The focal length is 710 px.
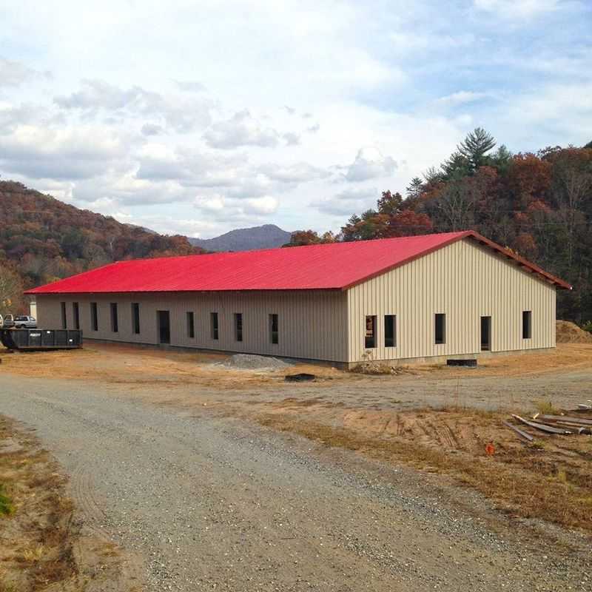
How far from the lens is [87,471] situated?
10055 millimetres

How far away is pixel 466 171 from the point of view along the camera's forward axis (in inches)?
3071

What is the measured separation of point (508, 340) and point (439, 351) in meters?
4.50

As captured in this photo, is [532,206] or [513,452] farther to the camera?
[532,206]

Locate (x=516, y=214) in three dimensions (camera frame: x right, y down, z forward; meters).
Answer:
(19.42, -7.15, 62.88)

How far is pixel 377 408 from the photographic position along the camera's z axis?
15.2 metres

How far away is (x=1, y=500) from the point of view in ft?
28.2

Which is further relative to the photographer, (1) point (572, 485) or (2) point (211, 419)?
(2) point (211, 419)

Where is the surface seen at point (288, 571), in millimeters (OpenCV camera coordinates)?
(-67, 2393, 6188)

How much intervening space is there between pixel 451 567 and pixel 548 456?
14.9 ft

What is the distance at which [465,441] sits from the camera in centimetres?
1135

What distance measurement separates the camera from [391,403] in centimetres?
1591

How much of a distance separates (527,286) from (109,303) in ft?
73.1

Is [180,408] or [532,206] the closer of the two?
[180,408]

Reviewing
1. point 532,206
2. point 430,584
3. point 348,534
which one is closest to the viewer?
point 430,584

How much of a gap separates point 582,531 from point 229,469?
476 cm

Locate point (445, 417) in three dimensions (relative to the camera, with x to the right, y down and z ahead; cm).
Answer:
(279, 228, 1335)

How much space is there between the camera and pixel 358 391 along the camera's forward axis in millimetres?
18688

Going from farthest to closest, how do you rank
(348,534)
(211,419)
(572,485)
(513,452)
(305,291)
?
(305,291)
(211,419)
(513,452)
(572,485)
(348,534)

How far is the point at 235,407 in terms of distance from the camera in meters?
15.9

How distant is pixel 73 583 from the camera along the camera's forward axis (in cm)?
617

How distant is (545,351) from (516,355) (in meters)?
2.17

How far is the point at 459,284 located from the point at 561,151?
45.9 metres
